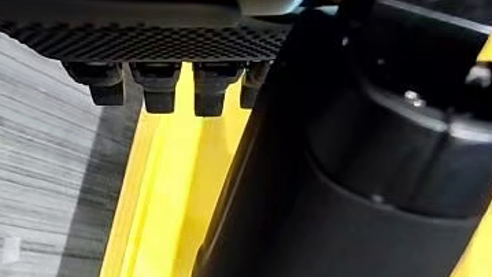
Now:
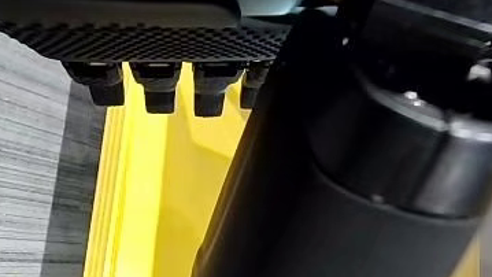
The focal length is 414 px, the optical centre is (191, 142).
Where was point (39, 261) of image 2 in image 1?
[59, 254]
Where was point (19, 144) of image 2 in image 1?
[52, 136]
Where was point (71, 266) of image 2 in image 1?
[91, 262]
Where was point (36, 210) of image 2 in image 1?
[62, 203]
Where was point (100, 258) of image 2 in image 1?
[118, 261]
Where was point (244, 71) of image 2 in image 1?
on the gripper
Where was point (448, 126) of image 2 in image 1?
on the gripper
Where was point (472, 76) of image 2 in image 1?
on the gripper
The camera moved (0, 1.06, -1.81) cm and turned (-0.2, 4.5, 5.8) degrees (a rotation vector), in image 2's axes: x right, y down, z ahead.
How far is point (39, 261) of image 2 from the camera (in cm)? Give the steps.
Match in image 1: (59, 254)
Lens distortion: small
Without the rotation = (59, 254) rotated by (0.2, -4.5, -5.8) degrees = (35, 270)
Disparity in y = 270 - 261 = 9 px, too small to triangulate
Estimated depth ≈ 68.7 cm
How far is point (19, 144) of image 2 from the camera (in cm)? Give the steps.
Match in image 1: (52, 136)
Lens distortion: small
Without the rotation = (52, 136) rotated by (0.2, -4.5, -5.8) degrees = (15, 151)
Disparity in y = 151 - 144 = 7 px, too small to triangulate
Estimated depth ≈ 66.9 cm
